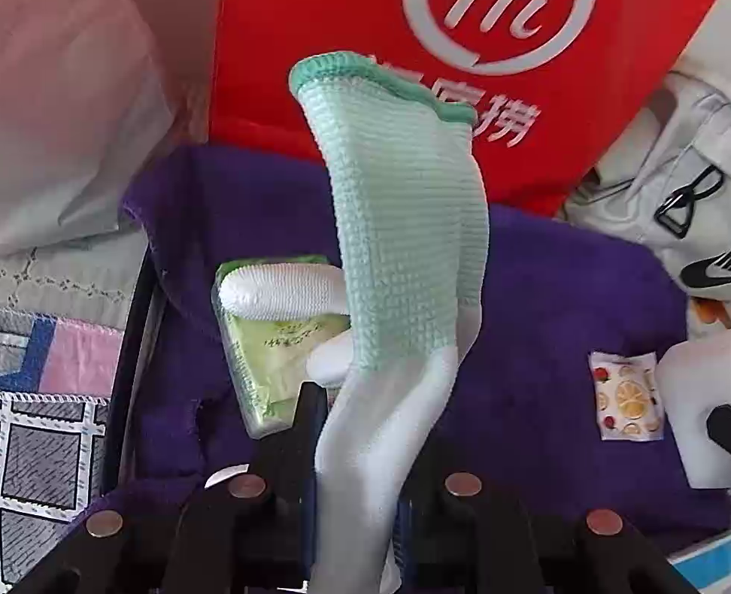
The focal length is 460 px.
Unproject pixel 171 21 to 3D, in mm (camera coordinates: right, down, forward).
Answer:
(-116, -166, 225)

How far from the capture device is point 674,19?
0.16 meters

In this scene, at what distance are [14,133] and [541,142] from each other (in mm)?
249

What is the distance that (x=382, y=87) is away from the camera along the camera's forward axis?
3.13 inches

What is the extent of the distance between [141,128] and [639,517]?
35.0 centimetres

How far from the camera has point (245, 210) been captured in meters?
0.23

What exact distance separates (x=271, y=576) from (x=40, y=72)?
0.548 ft

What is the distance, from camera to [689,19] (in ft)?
0.51

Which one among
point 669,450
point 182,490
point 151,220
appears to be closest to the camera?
point 182,490

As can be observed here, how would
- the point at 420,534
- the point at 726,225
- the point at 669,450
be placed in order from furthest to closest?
the point at 726,225, the point at 669,450, the point at 420,534

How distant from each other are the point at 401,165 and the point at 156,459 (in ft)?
0.48

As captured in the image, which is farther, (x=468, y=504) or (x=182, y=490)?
(x=182, y=490)

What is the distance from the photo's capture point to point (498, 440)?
0.731ft

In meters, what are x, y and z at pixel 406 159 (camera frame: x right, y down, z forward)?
(0.007, -0.024, 0.079)

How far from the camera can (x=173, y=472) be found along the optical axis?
161 mm

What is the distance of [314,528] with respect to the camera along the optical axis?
0.249ft

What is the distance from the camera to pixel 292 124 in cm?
21.8

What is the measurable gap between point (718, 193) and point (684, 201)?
0.03 metres

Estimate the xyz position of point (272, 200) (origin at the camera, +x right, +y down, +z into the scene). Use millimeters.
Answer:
(-48, -50, 232)

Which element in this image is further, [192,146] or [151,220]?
[192,146]

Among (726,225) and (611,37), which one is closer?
(611,37)

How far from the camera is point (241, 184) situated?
0.734ft

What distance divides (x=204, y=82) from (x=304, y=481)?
0.721 ft
